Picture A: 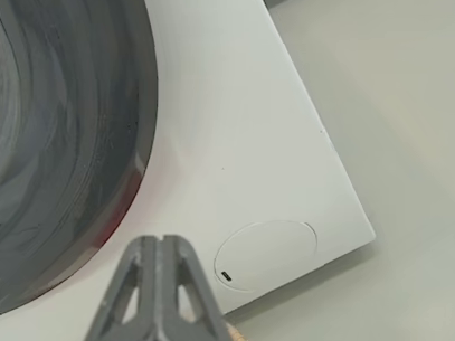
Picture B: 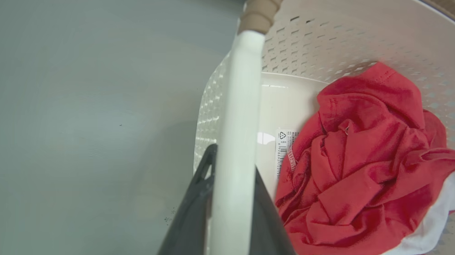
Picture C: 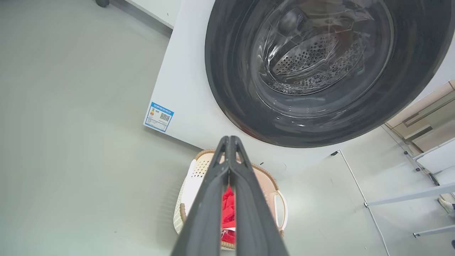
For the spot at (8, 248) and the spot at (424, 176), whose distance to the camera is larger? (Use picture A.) I think the spot at (424, 176).
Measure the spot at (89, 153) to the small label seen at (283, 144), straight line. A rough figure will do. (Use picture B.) It's about 30cm.
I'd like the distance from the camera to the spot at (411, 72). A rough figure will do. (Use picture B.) I'd say 21cm.
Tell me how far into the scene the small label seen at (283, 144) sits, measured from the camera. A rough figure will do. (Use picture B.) Roughly 24cm.
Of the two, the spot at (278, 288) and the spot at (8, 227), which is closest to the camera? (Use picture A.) The spot at (8, 227) is nearer the lens.
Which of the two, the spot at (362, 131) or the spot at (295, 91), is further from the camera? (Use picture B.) Probably the spot at (295, 91).
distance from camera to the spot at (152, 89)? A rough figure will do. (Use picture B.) That's 40cm.
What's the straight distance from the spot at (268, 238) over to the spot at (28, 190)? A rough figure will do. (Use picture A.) Somewhere around 24cm.
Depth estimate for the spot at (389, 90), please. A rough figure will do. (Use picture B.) 21cm or so.
